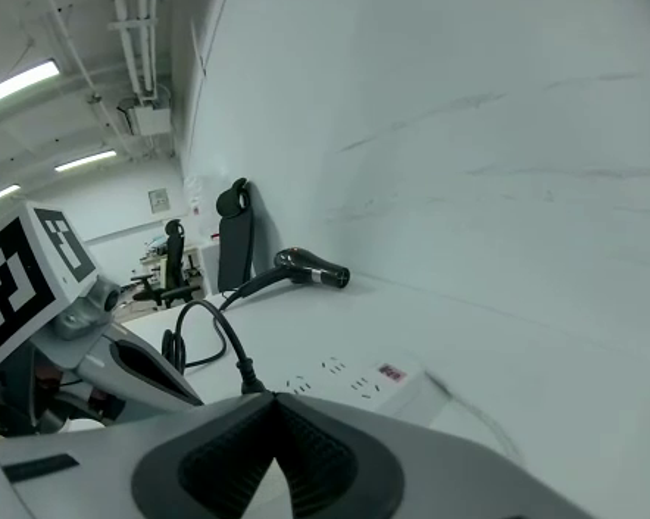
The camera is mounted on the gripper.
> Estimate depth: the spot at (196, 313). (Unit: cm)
44.4
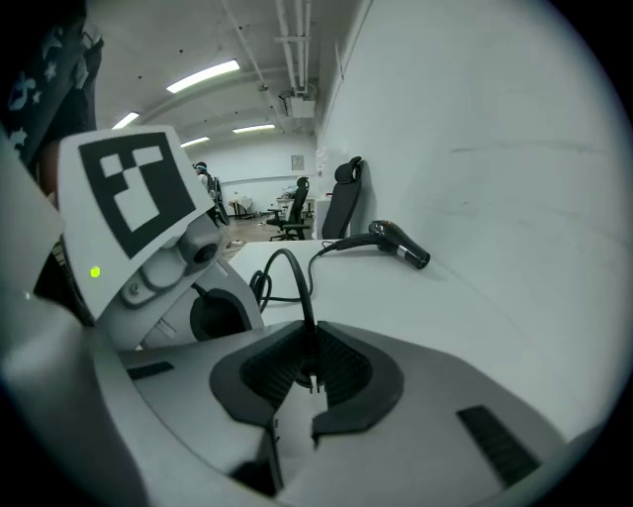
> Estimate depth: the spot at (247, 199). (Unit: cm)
487.2
